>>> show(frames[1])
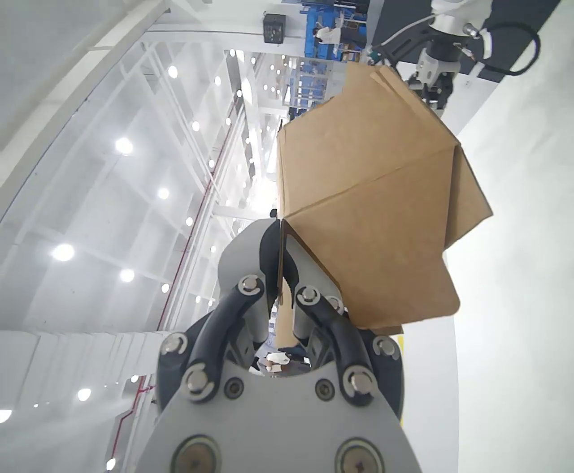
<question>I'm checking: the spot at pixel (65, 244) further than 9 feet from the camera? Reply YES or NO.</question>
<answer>YES</answer>
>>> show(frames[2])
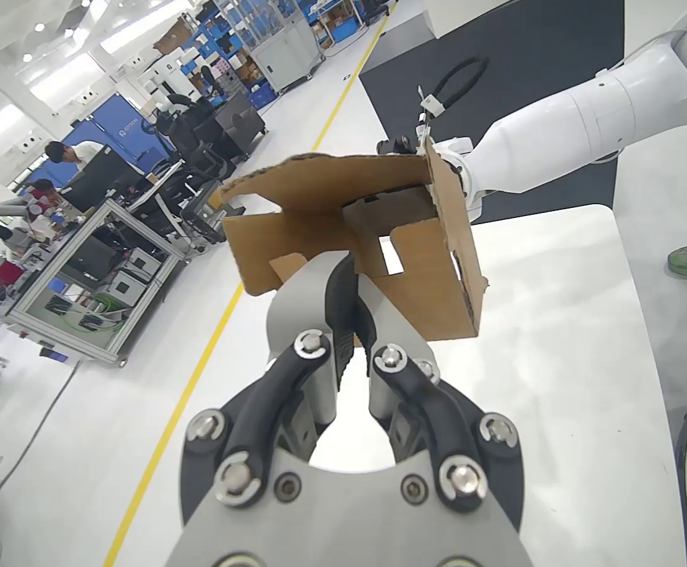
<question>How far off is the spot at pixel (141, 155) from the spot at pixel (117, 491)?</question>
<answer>16.8 feet</answer>
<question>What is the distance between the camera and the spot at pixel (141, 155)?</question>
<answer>16.2 feet</answer>
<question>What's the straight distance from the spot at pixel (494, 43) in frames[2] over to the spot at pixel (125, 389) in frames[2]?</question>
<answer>10.1 feet</answer>
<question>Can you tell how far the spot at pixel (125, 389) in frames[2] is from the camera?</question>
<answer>7.7 feet</answer>
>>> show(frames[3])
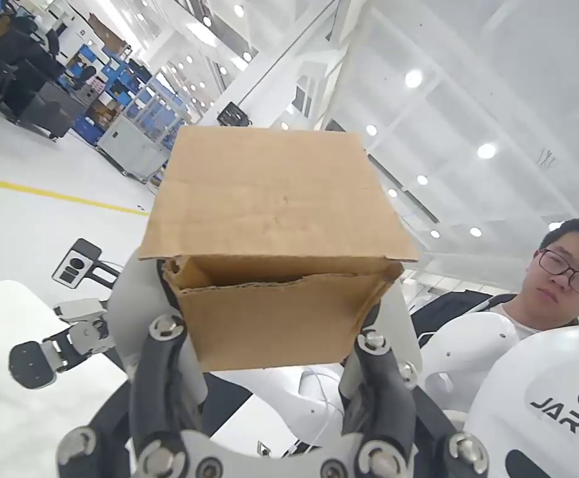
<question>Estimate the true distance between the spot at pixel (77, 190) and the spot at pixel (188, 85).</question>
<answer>17.7 feet</answer>
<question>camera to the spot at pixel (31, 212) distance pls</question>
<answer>6.9 feet</answer>
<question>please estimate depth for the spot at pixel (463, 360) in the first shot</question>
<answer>1.5 feet</answer>
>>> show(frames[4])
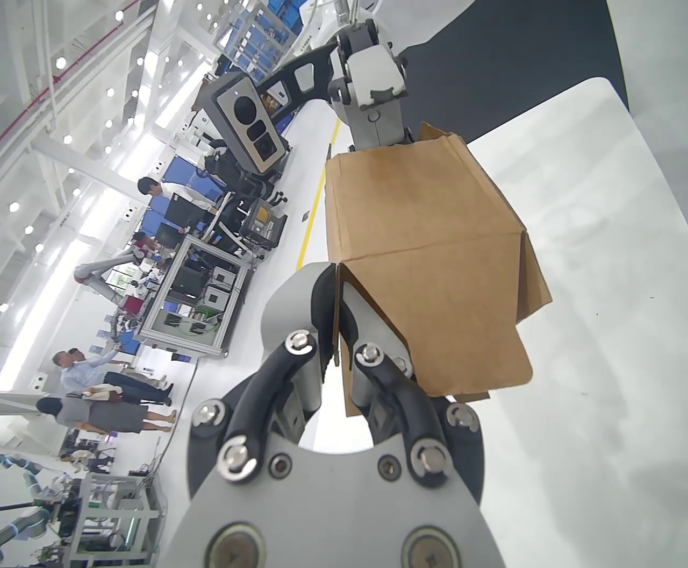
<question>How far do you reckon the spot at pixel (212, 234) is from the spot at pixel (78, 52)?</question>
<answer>20.0 feet</answer>
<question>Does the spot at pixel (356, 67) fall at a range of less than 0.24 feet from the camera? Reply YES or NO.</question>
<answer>NO</answer>
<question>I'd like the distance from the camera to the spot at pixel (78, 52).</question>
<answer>15.5 feet</answer>
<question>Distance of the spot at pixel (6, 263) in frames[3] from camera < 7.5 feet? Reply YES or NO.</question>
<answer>YES</answer>
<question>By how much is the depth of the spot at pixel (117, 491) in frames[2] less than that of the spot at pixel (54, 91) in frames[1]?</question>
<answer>9.6 feet</answer>
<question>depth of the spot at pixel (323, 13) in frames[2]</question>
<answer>18.7 feet</answer>
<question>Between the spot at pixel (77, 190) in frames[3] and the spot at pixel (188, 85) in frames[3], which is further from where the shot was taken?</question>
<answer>the spot at pixel (188, 85) in frames[3]</answer>
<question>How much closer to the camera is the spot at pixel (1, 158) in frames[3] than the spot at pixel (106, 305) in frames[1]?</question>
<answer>12.2 feet</answer>
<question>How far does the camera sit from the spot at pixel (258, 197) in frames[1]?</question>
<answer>31.9 feet</answer>
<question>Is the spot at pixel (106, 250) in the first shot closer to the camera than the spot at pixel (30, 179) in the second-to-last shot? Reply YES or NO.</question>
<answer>NO</answer>
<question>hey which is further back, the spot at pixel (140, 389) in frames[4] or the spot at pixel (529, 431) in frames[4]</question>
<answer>the spot at pixel (140, 389) in frames[4]</answer>
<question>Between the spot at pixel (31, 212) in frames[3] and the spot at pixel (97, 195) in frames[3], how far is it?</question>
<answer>5.0 feet</answer>
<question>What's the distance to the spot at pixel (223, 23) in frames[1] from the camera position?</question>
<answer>20.3 feet</answer>
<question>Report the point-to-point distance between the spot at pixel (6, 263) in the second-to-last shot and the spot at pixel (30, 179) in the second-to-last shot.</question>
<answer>4.6 feet</answer>
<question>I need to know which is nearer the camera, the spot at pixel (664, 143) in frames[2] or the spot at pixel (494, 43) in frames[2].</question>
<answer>the spot at pixel (494, 43) in frames[2]</answer>
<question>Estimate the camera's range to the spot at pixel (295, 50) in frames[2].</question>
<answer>16.8 feet</answer>
